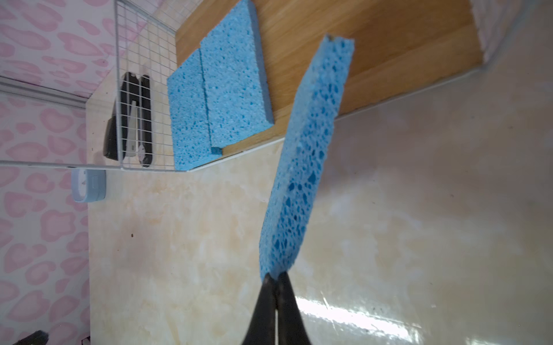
The spot at pixel (69, 226) or the spot at pixel (265, 172): which one is farther away from the camera? Answer in a sentence.

I think the spot at pixel (69, 226).

The spot at pixel (440, 274) or the spot at pixel (56, 97): which one is farther away from the camera? Answer in a sentence.

I think the spot at pixel (56, 97).

The spot at pixel (404, 332) or the spot at pixel (87, 249): which one is farther away from the camera? Answer in a sentence.

I think the spot at pixel (87, 249).

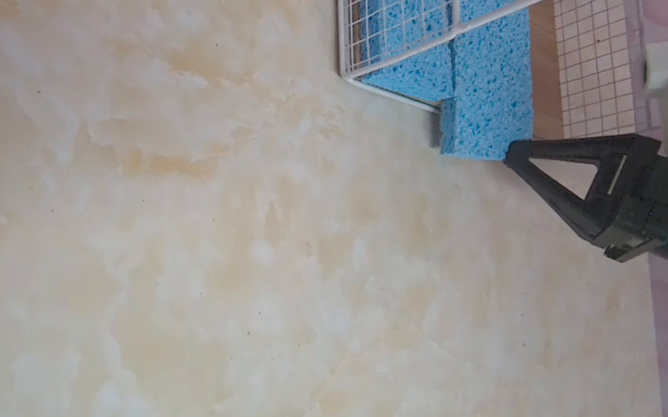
The spot at pixel (563, 399) or the spot at pixel (470, 87): which one is farther away from the camera? Answer in a sentence.

I think the spot at pixel (563, 399).

The spot at pixel (582, 331) or the spot at pixel (370, 53): which one is farther away from the camera? Answer in a sentence.

I think the spot at pixel (582, 331).

The spot at pixel (407, 405) or the spot at pixel (240, 348): which one is farther away from the camera? Answer in a sentence.

I think the spot at pixel (407, 405).

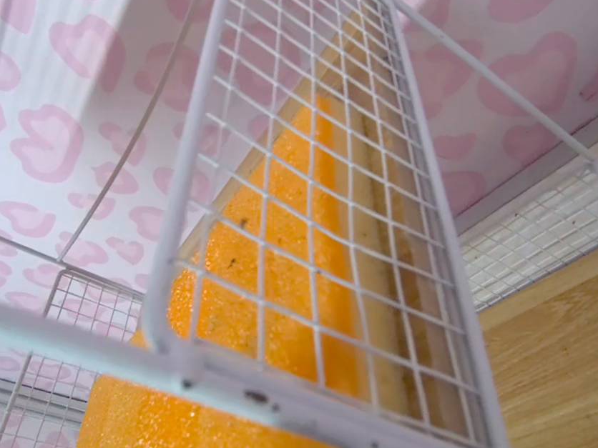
The spot at pixel (436, 285) or the spot at pixel (526, 144): which one is farther away from the camera? Answer in a sentence.

I think the spot at pixel (526, 144).

The spot at pixel (532, 49) or the spot at pixel (73, 136): which one is farther away from the camera? Answer in a sentence.

I think the spot at pixel (73, 136).

The spot at pixel (78, 343) or the spot at pixel (486, 313): which one is farther away from the camera? Answer in a sentence.

I think the spot at pixel (486, 313).

